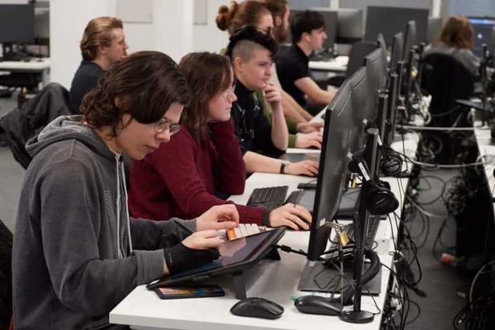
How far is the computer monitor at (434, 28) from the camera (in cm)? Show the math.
Opposite edges: (435, 17), (433, 42)
True size ≈ 26.2 cm
Apparent size = √((435 − 433)² + (42 − 17)²) = 25 px
Focal length ≈ 800 px
Depth = focal length × true size / apparent size = 800 × 26.2 / 25 = 838.4 cm
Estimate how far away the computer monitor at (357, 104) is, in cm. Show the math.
Opposite edges: (359, 69), (359, 150)
True size ≈ 21.7 cm
Apparent size = 150 − 69 = 81 px
Depth = focal length × true size / apparent size = 800 × 21.7 / 81 = 214.3 cm
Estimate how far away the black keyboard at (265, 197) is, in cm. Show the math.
Opposite edges: (247, 201), (286, 197)
True size ≈ 13.6 cm
Apparent size = √((286 − 247)² + (201 − 197)²) = 39 px
Depth = focal length × true size / apparent size = 800 × 13.6 / 39 = 279.0 cm
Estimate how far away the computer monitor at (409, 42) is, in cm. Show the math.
Opposite edges: (411, 20), (407, 61)
True size ≈ 22.6 cm
Apparent size = √((411 − 407)² + (61 − 20)²) = 41 px
Depth = focal length × true size / apparent size = 800 × 22.6 / 41 = 441.0 cm
